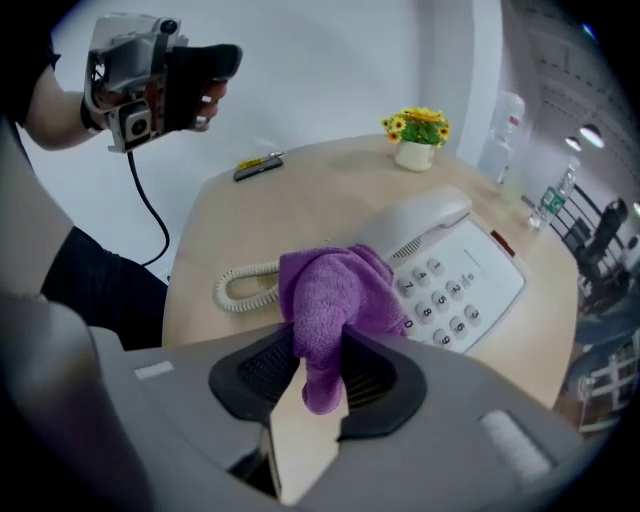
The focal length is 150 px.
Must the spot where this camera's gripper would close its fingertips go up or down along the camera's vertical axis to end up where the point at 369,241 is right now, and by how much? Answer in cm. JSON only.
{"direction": "up", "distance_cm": 6.4}

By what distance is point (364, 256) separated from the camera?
0.13 meters

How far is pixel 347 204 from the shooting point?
0.920 feet

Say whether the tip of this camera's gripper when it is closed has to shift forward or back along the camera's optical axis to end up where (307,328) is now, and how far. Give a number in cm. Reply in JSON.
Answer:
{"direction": "back", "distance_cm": 1.9}

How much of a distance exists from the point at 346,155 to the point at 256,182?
12.07 inches

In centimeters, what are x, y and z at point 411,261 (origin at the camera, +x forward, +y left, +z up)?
(13.8, -9.1, -0.8)

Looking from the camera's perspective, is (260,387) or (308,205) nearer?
(260,387)

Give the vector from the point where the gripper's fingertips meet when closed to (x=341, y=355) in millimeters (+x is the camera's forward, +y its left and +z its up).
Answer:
(-19, -20, -14)

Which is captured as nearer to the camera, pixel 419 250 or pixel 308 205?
pixel 419 250

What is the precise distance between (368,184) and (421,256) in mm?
246

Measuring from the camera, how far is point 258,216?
28.8 centimetres

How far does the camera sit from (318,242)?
0.23m

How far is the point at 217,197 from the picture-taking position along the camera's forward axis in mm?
379

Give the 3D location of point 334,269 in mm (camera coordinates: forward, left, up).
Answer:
(114, -10, -12)

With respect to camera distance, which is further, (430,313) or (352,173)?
(352,173)

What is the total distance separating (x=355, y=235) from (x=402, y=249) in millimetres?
55

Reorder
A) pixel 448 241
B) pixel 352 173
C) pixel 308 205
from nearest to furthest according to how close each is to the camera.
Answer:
pixel 448 241, pixel 308 205, pixel 352 173

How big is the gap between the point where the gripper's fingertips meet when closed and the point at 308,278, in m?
0.04

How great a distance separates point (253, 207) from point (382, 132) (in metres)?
0.81

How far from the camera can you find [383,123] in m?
0.32

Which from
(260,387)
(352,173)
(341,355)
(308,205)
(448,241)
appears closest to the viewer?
(260,387)

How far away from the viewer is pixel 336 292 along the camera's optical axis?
0.10 meters

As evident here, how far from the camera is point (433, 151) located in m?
0.32

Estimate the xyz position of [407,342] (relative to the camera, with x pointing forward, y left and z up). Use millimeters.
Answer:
(67, -46, -47)

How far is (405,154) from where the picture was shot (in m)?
0.34

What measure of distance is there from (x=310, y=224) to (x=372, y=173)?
24.3 cm

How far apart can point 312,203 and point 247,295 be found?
0.680 ft
